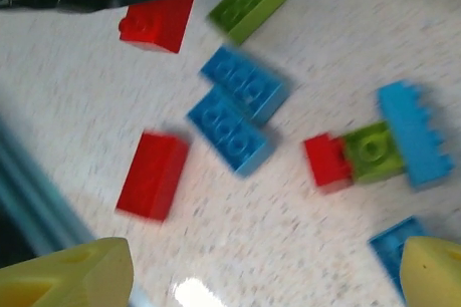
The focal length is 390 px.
If the camera swivels sideways, in which direction, right or left, does the green lego located at (373, 155) get centred before it is lost? right
A speaker who always confuses left and right asks for 'the left one' of the blue brick located at (259, 92) and the green lego located at (373, 155) in this picture. Which do they actually want, the green lego located at (373, 155) or the blue brick located at (259, 92)? the green lego
